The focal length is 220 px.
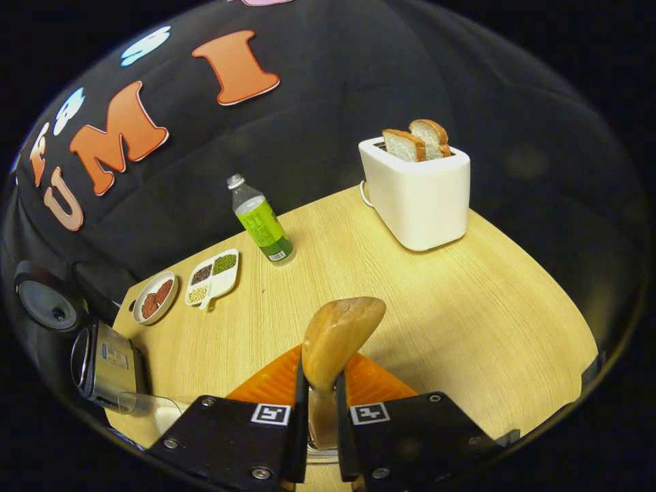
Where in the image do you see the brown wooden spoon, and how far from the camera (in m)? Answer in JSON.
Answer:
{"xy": [335, 339], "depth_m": 0.092}

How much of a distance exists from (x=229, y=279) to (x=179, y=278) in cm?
25.4

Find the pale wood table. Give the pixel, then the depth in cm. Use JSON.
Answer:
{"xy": [494, 321], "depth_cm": 20.3}

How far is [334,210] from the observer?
53.3 centimetres

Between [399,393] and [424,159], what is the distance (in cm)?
28.8

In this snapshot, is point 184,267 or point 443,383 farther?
point 184,267

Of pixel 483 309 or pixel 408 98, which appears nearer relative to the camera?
pixel 483 309

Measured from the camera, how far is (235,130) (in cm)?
45.1

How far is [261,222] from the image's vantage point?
0.363 metres

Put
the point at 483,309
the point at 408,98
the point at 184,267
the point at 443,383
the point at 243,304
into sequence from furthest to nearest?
the point at 184,267 > the point at 408,98 > the point at 243,304 > the point at 483,309 > the point at 443,383

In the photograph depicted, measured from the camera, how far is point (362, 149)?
14.50 inches

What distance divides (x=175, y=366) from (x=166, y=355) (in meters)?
0.052

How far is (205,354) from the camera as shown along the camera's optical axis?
11.84 inches

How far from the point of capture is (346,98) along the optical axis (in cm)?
45.1

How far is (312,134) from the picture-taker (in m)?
0.507

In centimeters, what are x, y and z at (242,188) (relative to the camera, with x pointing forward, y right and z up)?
(34.1, -14.4, 11.3)

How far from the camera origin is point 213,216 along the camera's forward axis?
0.589 meters

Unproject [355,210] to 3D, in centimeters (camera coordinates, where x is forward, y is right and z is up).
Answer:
(50.4, 6.5, 9.5)

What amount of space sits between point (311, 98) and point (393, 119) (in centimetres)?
23.7
